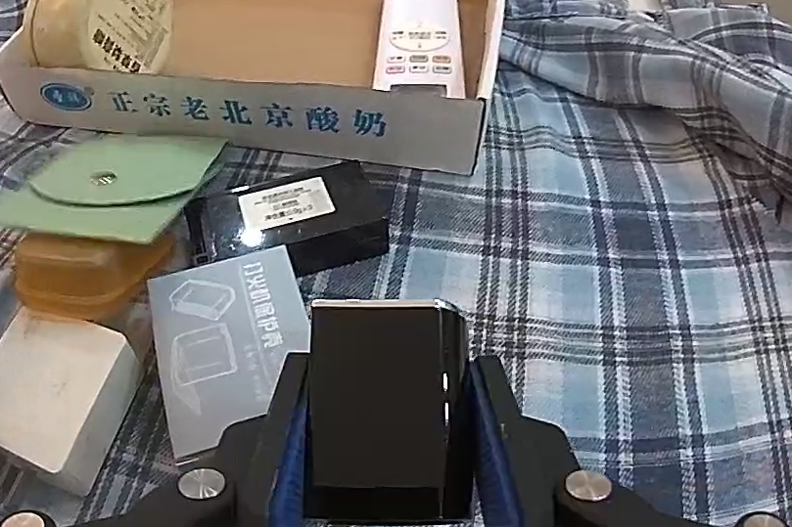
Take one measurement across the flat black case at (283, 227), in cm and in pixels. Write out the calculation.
Actual size ≈ 6.8 cm
Endpoints: (192, 250), (384, 202)
Apparent size = √((384 - 192)² + (250 - 202)²) = 198 px
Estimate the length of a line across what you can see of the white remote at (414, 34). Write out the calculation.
Actual size ≈ 4.0 cm
Endpoints: (379, 31), (460, 40)
Apparent size = √((460 - 379)² + (40 - 31)²) = 81 px
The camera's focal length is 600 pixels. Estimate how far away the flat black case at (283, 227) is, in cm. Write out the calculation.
Distance from the camera = focal length · actual size / apparent size = 600 · 6.8 / 198 = 20.6 cm
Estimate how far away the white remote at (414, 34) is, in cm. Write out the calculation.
Distance from the camera = focal length · actual size / apparent size = 600 · 4.0 / 81 = 29.6 cm
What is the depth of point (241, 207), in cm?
20.7
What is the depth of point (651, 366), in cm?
18.0
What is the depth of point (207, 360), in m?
0.16
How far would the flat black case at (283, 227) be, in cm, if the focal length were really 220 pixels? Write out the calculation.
Distance from the camera = focal length · actual size / apparent size = 220 · 6.8 / 198 = 7.6 cm
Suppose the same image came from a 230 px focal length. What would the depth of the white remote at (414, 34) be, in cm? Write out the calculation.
Distance from the camera = focal length · actual size / apparent size = 230 · 4.0 / 81 = 11.4 cm
